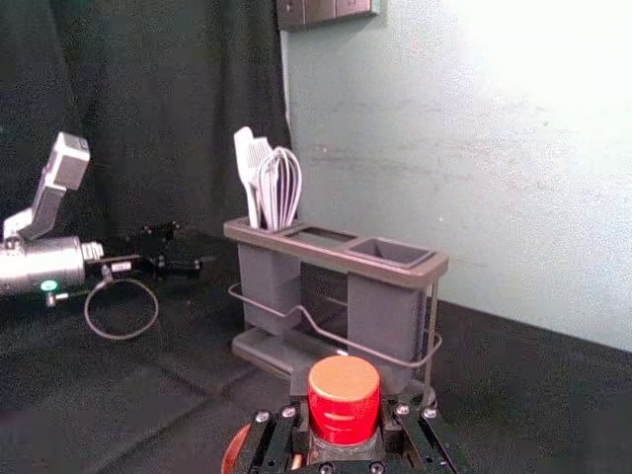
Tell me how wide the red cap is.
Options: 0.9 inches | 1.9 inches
0.9 inches
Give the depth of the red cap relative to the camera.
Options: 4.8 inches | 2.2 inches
4.8 inches
